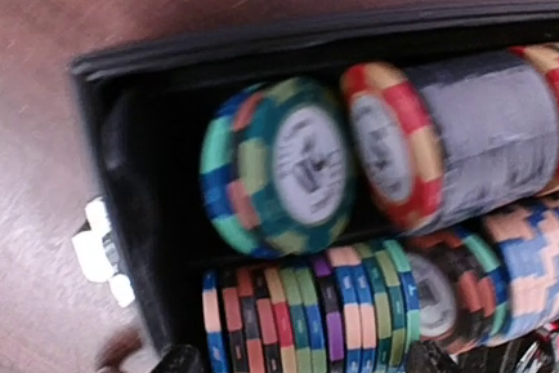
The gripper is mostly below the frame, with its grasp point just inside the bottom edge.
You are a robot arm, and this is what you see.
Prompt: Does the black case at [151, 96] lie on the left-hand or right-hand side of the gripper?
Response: Left, no doubt.

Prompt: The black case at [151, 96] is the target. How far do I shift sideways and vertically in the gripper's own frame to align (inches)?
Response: You'd move 1.3 in to the left and 2.3 in up.

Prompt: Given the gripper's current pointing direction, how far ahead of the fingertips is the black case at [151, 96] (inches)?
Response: Looks like 0.8 in.

